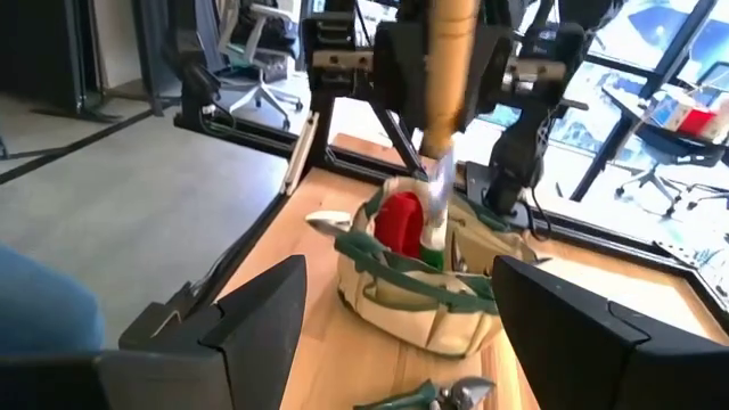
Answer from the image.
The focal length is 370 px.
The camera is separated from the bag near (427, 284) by 338 millimetres.
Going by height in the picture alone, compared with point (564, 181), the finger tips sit lower.
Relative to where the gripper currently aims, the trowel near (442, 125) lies 28 millimetres right and 25 millimetres up.
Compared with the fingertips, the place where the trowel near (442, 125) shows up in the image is higher.
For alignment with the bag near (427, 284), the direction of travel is right.
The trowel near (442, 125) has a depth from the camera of 202 millimetres.
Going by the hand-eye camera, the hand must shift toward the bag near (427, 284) down.
